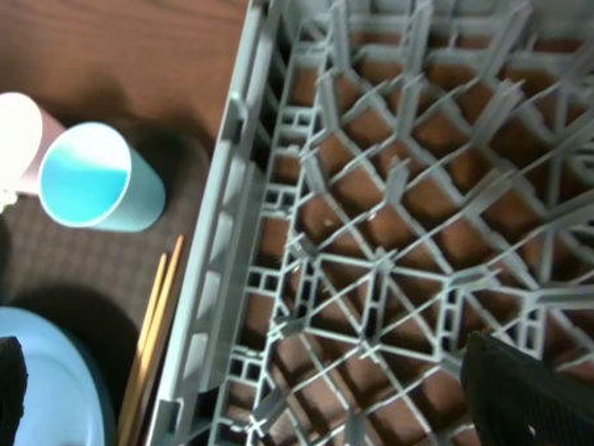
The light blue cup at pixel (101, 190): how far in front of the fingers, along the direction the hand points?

About 26.5cm

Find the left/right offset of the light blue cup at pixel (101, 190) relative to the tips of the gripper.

Left 12.4cm

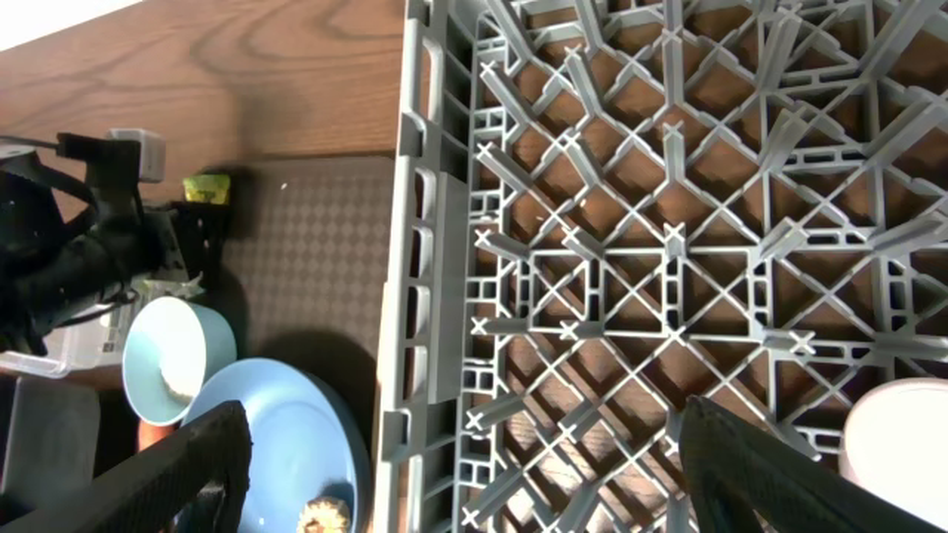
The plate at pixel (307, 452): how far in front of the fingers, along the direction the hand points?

About 24.1cm

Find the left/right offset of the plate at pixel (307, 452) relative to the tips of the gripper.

Left 14.4cm

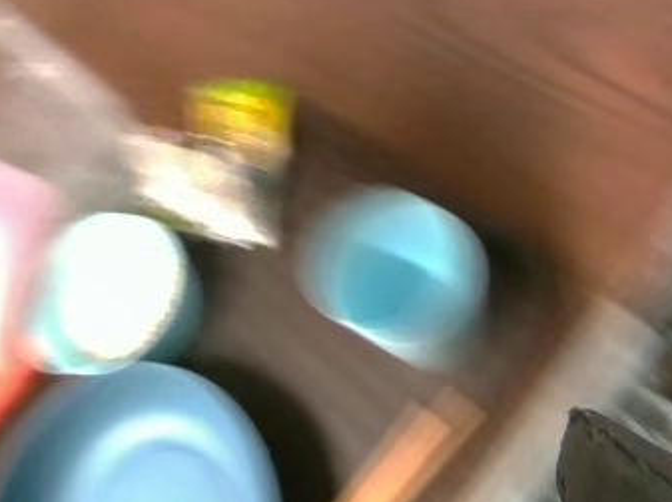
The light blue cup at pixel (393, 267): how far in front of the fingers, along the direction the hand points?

About 24.0cm

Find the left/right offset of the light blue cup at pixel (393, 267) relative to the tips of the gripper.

Right 7.0cm

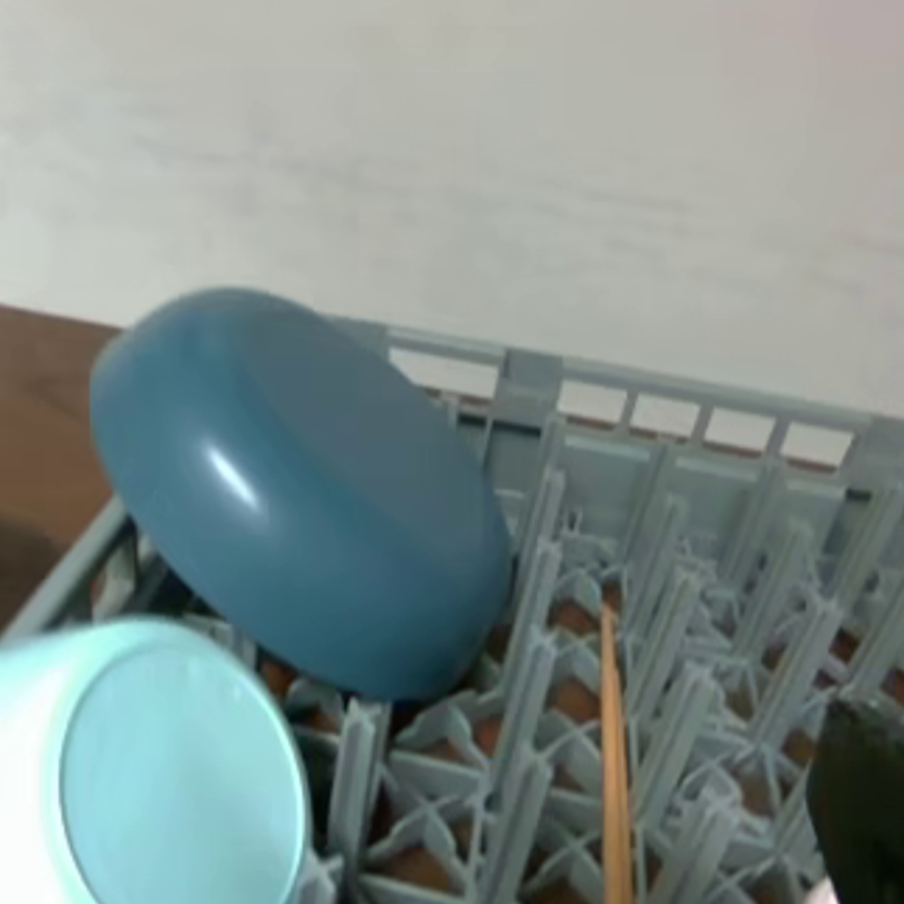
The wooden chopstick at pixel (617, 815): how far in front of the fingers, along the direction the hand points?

About 17.6cm

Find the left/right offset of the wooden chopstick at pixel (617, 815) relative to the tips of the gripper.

Right 9.7cm

